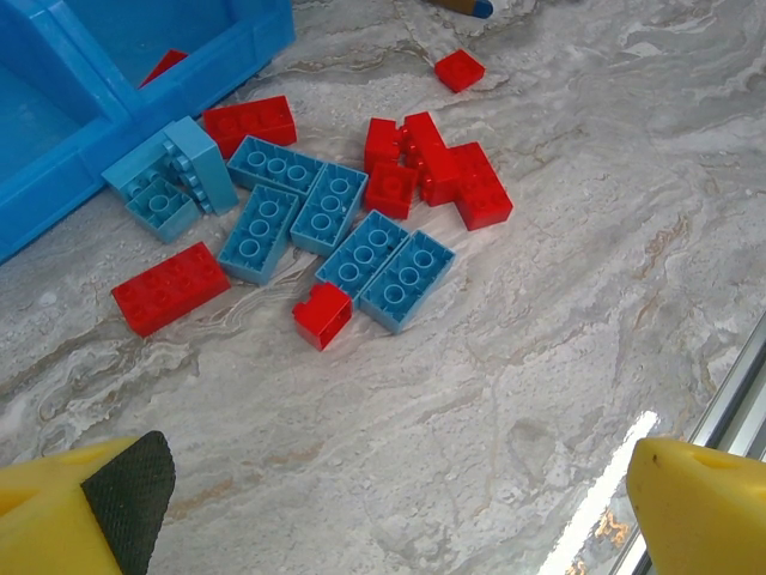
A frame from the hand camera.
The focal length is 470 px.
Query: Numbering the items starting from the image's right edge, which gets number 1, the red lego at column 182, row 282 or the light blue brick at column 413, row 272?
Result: the light blue brick
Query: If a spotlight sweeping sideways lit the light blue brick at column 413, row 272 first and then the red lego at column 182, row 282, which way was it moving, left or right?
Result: left
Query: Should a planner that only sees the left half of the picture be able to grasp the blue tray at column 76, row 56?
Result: yes
